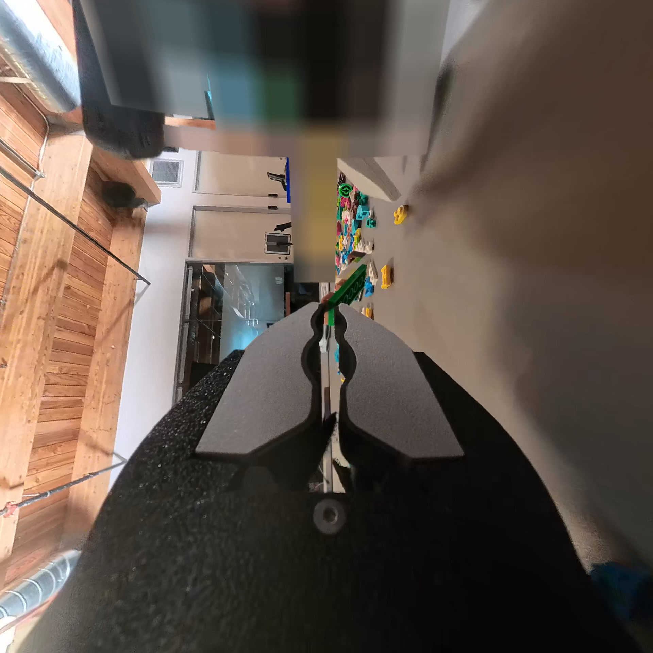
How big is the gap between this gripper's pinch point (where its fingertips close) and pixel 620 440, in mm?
111

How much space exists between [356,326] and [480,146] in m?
0.090

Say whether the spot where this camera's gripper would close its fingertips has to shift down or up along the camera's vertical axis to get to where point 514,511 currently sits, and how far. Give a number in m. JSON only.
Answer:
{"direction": "down", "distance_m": 0.046}

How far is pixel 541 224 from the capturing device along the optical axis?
84mm

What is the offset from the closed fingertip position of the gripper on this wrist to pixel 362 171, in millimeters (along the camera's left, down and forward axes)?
(-19, -74, 3)

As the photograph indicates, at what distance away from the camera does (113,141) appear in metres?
0.146

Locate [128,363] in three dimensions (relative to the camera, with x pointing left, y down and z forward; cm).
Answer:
(272.0, 50.1, 375.5)

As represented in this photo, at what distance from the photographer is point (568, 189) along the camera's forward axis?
7.6cm

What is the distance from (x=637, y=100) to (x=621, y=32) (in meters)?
0.019

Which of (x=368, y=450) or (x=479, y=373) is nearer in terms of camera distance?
(x=368, y=450)

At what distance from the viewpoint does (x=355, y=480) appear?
0.232 metres

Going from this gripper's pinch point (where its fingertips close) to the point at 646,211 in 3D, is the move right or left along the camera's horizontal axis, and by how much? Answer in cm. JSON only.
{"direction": "right", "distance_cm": 6.9}

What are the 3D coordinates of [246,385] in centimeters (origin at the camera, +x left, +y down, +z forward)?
(2.4, 1.7, 8.2)

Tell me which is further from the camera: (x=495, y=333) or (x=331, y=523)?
(x=495, y=333)

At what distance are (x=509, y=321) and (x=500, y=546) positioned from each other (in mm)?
73

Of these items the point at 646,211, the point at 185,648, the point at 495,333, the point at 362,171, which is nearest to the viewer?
the point at 185,648

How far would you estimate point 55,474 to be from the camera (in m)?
3.066

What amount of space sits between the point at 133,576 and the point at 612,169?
0.127 m

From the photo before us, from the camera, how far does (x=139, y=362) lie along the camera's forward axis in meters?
3.786

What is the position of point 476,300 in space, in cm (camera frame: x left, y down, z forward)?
(-6.2, -1.1, 11.4)

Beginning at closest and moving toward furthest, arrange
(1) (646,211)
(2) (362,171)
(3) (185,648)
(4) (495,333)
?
1. (3) (185,648)
2. (1) (646,211)
3. (4) (495,333)
4. (2) (362,171)

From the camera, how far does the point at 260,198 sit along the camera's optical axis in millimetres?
4641

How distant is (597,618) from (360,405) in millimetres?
52

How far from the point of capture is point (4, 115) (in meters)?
2.534

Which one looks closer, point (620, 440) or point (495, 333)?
point (620, 440)

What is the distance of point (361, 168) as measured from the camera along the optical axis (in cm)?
14.6

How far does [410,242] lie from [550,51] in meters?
0.101
